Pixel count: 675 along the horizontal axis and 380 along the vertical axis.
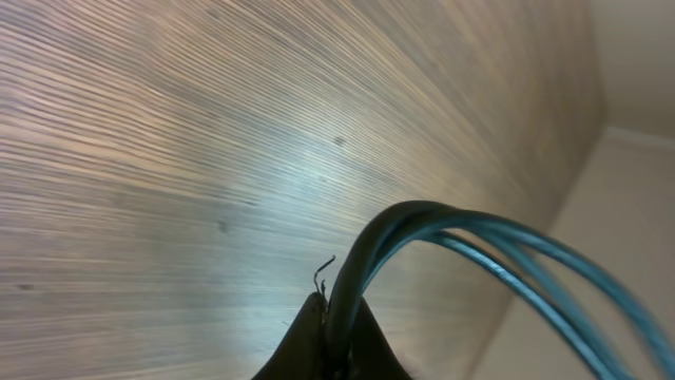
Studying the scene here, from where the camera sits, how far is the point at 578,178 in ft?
2.612

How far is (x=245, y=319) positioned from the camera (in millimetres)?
270

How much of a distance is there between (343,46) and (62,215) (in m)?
0.190

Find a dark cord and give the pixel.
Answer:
(363, 253)

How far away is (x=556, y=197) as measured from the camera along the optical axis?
2.414 ft

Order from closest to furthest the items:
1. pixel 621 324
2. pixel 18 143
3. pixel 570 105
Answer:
1. pixel 18 143
2. pixel 570 105
3. pixel 621 324

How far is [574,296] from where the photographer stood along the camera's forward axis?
714mm

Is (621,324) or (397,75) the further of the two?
(621,324)

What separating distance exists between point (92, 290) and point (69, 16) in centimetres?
13.7

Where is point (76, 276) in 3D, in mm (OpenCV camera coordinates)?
(-138, 45, 178)

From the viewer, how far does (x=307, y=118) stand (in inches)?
9.34

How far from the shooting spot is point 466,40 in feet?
1.056

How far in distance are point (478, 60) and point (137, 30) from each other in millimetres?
309

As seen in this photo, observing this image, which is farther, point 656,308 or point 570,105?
point 656,308

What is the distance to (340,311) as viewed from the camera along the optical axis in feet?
0.246

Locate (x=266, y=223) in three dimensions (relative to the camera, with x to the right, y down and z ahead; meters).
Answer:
(-0.052, 0.023, 0.248)

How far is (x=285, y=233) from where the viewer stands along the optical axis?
10.38 inches
